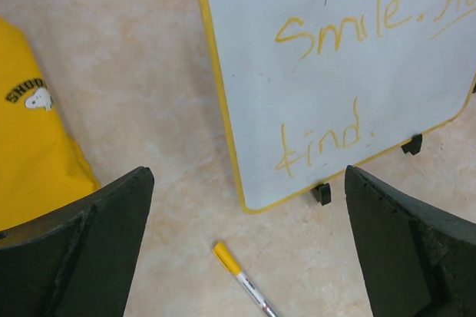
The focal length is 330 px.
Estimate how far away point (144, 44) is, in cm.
45.0
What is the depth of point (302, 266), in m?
0.398
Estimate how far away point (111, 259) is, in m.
0.103
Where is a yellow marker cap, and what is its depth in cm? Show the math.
Position in the image: (221, 252)
Edge pixels: (216, 244), (236, 274)
Size in pixels = √((236 - 216)² + (274 - 244)²) = 36 px
Actual size ≈ 4.1 cm
Depth = focal length × actual size / size in pixels = 330 × 4.1 / 36 = 37.6 cm
